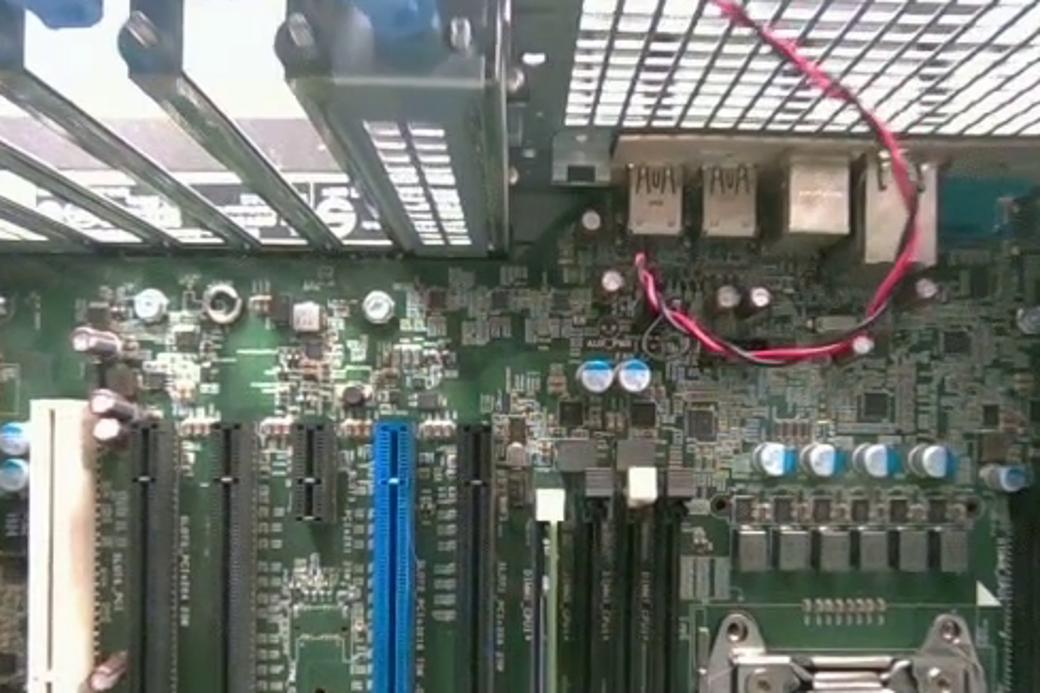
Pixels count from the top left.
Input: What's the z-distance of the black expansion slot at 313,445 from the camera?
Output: 20.9 centimetres
